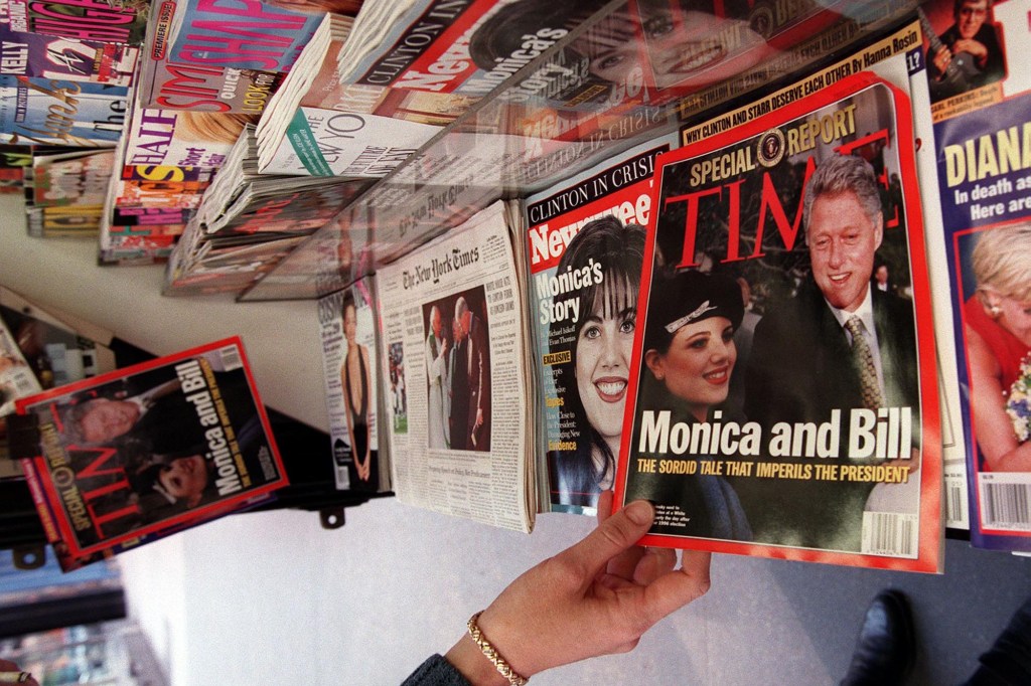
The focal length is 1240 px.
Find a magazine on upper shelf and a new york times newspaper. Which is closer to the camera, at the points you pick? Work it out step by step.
Magazine on upper shelf: pixel (805, 339), depth ≈ 72.3 cm
New york times newspaper: pixel (458, 376), depth ≈ 117.8 cm
Comparison: 72.3 < 117.8
Answer: magazine on upper shelf
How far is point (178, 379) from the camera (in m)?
1.58
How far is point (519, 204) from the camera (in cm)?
104.5
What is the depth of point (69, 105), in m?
1.13
